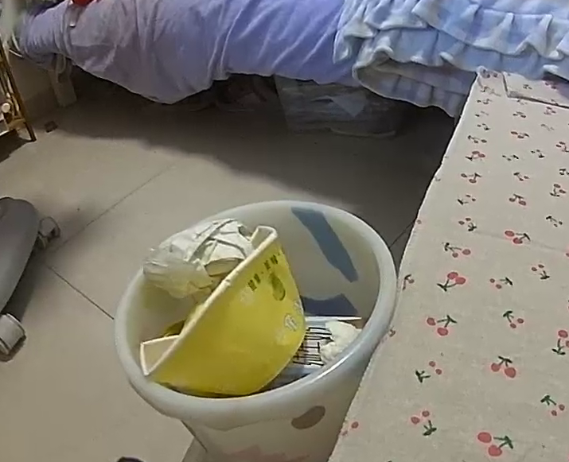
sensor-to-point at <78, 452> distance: 57 cm
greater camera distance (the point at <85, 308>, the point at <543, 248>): The point at <85, 308>
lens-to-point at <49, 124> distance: 160 cm
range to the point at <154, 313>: 35 cm
